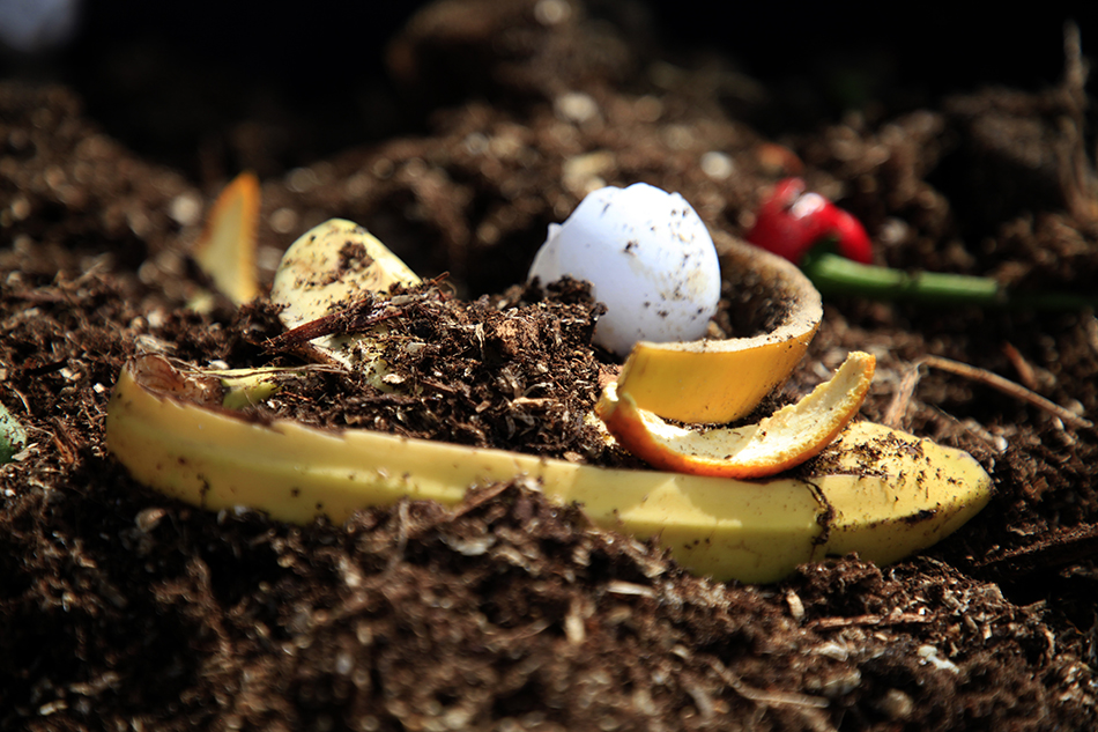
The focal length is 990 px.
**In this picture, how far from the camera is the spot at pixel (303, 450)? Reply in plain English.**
I'd say 18.3 centimeters.

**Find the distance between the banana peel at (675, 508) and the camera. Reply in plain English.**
Roughly 19.0 centimeters from the viewpoint.

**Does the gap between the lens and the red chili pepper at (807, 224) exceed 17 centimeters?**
yes

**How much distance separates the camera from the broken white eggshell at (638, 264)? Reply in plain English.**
Roughly 22.5 centimeters from the viewpoint.

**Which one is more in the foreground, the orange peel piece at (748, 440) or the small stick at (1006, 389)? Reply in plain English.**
The orange peel piece is nearer the lens.

